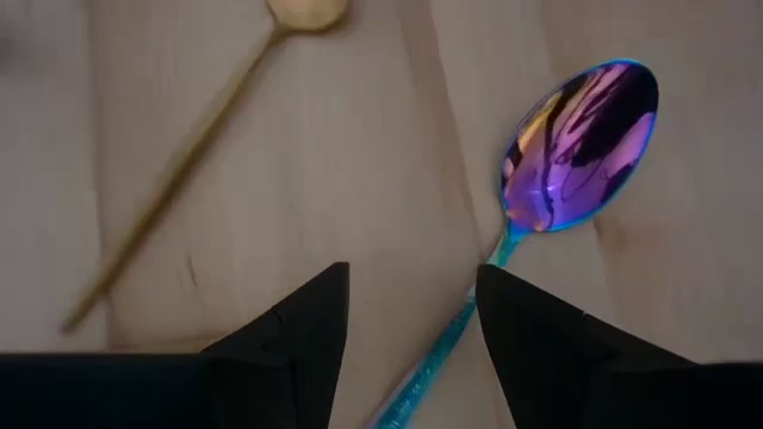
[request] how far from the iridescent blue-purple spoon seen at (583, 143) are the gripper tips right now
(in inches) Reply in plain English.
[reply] The separation between the fingertips and the iridescent blue-purple spoon seen at (583, 143) measures 3.1 inches.
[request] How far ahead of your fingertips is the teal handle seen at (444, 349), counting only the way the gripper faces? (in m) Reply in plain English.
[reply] Looking down the gripper's axis, the fingertips are behind the teal handle seen at (444, 349) by 0.022 metres.
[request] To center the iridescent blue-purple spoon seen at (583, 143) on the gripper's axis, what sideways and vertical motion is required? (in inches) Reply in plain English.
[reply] To center the iridescent blue-purple spoon seen at (583, 143) on the tool axis, the gripper moves 2.3 inches right and 1.3 inches up.
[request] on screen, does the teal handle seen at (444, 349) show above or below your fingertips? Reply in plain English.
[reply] In the picture, the teal handle seen at (444, 349) is below the fingertips.
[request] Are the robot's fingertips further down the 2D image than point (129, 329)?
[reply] No.
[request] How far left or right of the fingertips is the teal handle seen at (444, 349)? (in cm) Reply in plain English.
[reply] Seen from the wrist camera, the teal handle seen at (444, 349) is offset from the fingertips by 1.2 centimetres right.
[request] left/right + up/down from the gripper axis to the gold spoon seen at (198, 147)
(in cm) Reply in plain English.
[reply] To center the gold spoon seen at (198, 147) on the tool axis, the gripper moves 8.3 centimetres left and 3.0 centimetres up.
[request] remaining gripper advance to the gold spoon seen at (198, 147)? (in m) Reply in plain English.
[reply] Projected onto the approach axis, the distance from the fingertips to the gold spoon seen at (198, 147) comes to 0.054 metres.
